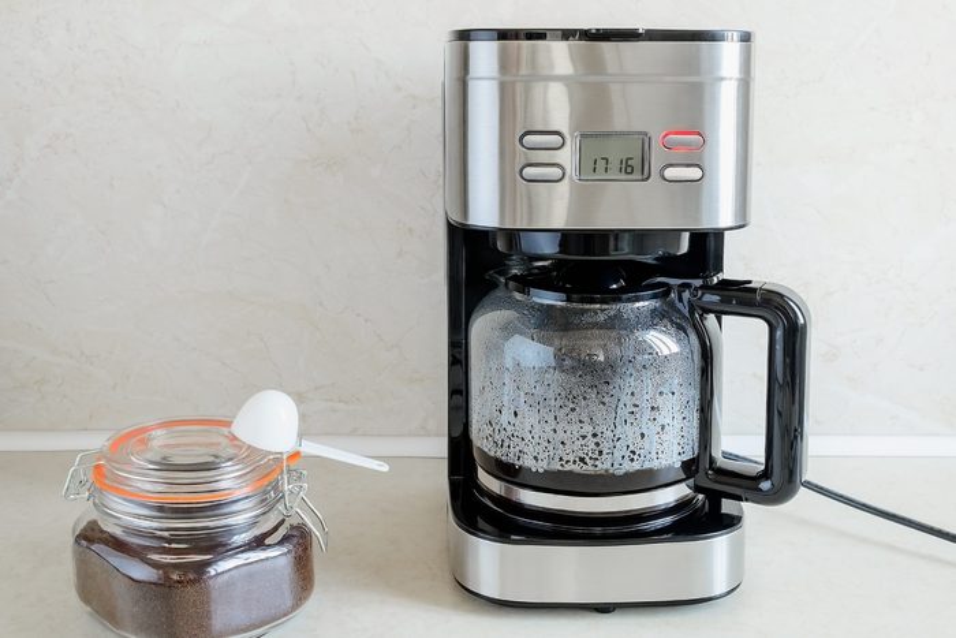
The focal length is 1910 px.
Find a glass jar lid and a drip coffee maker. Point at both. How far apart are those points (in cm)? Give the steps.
Glass jar lid: at (183, 462), depth ≈ 108.8 cm
Drip coffee maker: at (604, 316), depth ≈ 113.4 cm
Gap across the image ≈ 25.7 cm
Depth gap = 113.4 - 108.8 = 4.6 cm
Straight-line distance = sqrt(gap across the image^2 + depth gap^2) = sqrt(25.7^2 + 4.6^2) = 26.1 cm
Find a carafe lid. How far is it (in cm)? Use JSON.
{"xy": [586, 283], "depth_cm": 113.4}
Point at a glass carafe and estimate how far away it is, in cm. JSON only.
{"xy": [622, 383], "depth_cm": 112.9}
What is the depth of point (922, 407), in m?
1.416
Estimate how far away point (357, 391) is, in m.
1.411
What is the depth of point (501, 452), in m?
1.158
